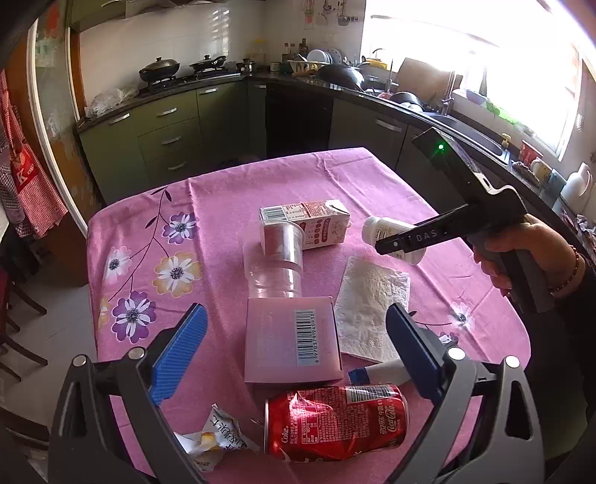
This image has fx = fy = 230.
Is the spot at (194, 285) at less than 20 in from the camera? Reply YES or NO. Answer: YES
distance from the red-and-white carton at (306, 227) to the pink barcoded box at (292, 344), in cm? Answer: It's about 14.9 cm.
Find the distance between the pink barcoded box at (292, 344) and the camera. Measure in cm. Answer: Maybe 17.2 cm.
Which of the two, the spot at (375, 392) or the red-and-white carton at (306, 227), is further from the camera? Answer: It would be the red-and-white carton at (306, 227).
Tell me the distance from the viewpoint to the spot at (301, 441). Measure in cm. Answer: 11.4 cm, roughly.
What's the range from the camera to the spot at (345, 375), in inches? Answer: That's 7.9 in.
